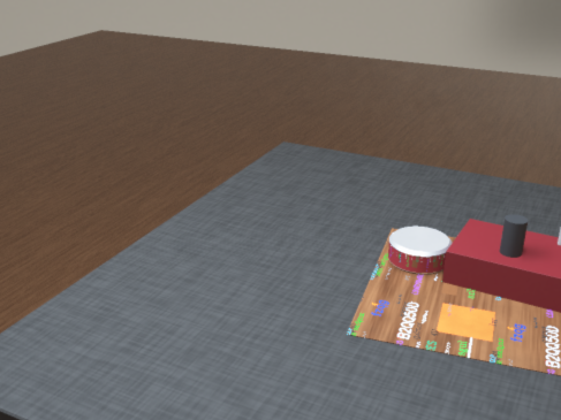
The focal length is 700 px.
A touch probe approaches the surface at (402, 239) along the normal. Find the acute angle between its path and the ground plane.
89°.
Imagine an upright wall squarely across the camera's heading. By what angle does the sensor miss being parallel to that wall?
25°.
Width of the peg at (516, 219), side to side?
2.8 centimeters.
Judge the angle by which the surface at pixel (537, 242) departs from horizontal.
0°.
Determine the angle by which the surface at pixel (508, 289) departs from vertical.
0°.
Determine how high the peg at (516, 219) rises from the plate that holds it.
4.8 centimeters.
